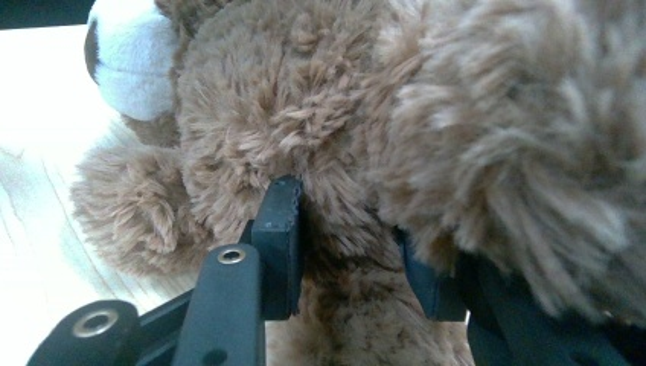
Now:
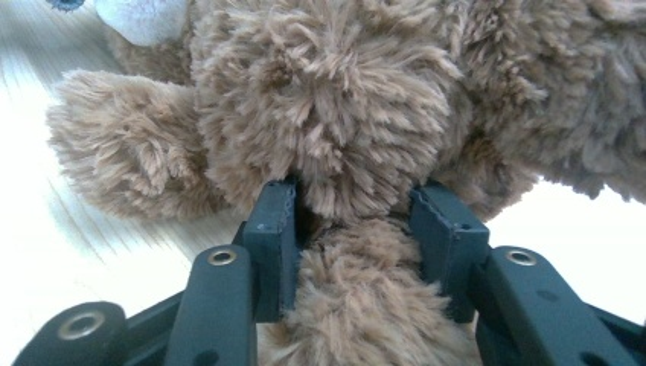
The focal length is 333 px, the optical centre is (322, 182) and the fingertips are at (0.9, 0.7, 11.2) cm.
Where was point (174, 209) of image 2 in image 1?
[187, 263]
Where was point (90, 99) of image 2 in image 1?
[107, 173]
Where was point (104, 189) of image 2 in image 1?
[123, 252]
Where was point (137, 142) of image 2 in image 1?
[150, 206]
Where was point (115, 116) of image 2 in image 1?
[129, 185]
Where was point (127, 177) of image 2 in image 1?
[142, 239]
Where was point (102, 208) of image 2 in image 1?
[123, 269]
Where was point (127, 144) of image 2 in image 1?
[141, 208]
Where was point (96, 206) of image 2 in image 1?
[117, 268]
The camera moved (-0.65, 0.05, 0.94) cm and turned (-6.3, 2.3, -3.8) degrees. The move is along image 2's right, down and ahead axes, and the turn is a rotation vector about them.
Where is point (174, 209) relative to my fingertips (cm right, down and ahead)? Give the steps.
Match in image 1: (187, 263)
Lens distortion: small
With the camera's turn undone = (187, 263) rotated by (6.3, -2.3, 3.8) degrees = (170, 217)
Disparity in y = 217 - 209 = 8 px, too small to triangulate
Depth by eye ≈ 11.7 cm
Right of the camera = (x - centre x) · depth / focal length = (174 - 322) · 11.7 / 333 = -5.2 cm
Down from the camera = (y - centre y) · depth / focal length = (209 - 182) · 11.7 / 333 = 0.9 cm
Offset = (right, down, depth) - fingertips = (-5.2, 0.9, 11.7) - (0.9, 0.7, 11.2) = (-6.1, 0.2, 0.5) cm
Is that point where the fingertips would close? no
